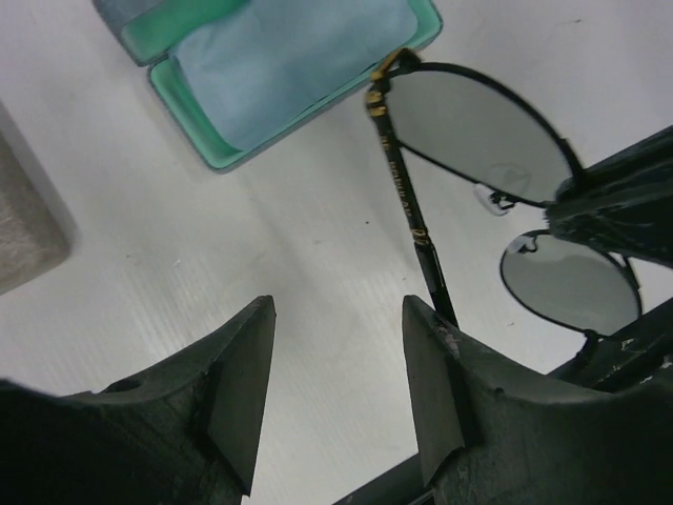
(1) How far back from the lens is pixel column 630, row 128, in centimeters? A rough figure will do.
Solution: 28 centimetres
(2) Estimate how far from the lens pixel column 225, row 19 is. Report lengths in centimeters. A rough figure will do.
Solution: 20 centimetres
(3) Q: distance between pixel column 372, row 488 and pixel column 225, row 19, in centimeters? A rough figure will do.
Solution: 28 centimetres
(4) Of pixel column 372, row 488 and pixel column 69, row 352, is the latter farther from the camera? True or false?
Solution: false
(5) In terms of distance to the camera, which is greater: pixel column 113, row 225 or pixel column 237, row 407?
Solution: pixel column 113, row 225
